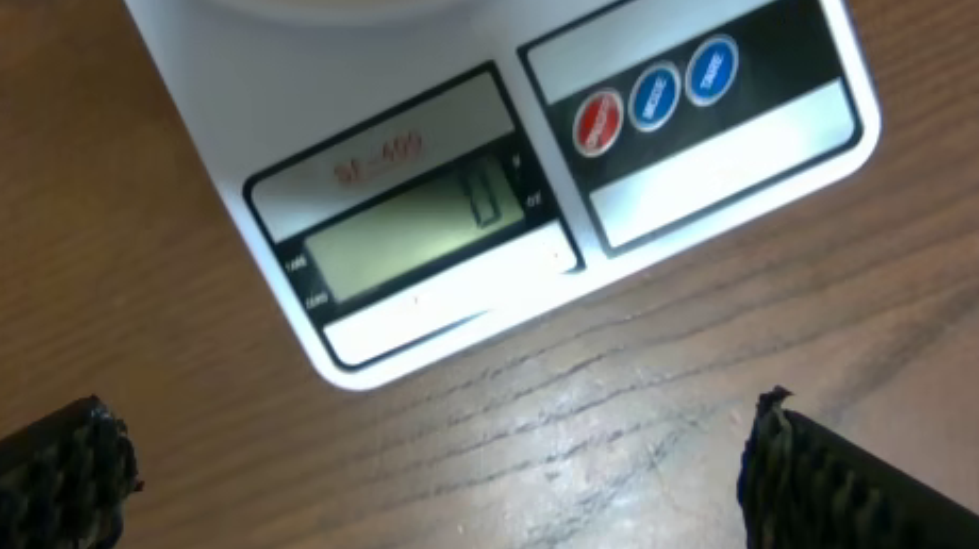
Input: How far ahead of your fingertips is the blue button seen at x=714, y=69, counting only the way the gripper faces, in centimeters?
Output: Approx. 8.8 centimeters
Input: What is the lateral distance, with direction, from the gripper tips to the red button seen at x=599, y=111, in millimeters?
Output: Right by 38 millimeters
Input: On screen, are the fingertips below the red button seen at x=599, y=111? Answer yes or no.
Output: Yes
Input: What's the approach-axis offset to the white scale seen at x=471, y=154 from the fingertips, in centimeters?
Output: Approx. 8.3 centimeters
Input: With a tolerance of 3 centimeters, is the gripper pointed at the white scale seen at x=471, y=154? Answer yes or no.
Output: Yes
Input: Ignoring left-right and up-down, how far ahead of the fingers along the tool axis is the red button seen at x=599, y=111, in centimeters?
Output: Approx. 8.5 centimeters
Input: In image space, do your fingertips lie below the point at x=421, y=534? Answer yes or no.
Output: No
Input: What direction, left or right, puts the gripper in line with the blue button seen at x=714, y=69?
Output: Right
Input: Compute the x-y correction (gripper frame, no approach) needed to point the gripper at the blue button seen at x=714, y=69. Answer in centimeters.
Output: Right by 6.4 centimeters, then up by 3.0 centimeters
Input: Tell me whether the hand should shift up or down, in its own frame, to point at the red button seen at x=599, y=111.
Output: Up
